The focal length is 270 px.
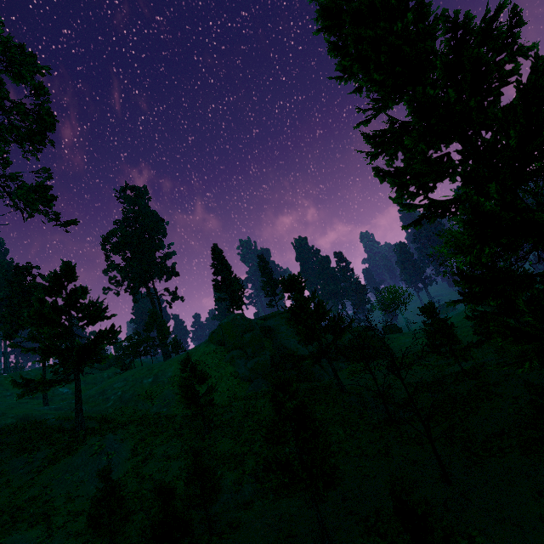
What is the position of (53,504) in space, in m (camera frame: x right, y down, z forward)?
(-12.59, 13.43, 15.71)

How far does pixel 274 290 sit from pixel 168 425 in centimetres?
4105

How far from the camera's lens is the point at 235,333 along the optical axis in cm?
3709

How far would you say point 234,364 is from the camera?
35.1 metres

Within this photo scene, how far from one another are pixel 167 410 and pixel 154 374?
8443 mm

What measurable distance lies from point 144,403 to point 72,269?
17052 millimetres

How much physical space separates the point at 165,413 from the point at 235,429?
42.7 feet

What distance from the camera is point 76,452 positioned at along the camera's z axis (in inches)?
770

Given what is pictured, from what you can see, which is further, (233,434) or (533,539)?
(233,434)

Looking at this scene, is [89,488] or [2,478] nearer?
[89,488]

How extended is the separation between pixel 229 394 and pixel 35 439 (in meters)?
17.6

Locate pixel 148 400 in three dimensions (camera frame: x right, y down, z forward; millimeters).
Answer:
(-14543, 15143, 31984)

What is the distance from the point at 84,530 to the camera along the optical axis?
13852 millimetres

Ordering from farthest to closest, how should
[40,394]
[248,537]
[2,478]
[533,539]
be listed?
[40,394]
[2,478]
[248,537]
[533,539]

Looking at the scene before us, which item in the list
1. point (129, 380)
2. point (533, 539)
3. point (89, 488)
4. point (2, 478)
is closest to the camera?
point (533, 539)

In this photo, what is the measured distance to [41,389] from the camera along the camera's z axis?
75.3 feet

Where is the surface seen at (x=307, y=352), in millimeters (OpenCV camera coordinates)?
(4563, 10391, 35188)

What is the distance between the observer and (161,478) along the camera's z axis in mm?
17203

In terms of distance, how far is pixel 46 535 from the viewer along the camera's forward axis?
1335 centimetres

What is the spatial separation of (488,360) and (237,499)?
868 inches

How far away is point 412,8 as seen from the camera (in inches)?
434

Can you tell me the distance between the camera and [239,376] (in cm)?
3325

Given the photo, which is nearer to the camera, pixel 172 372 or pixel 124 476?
pixel 124 476
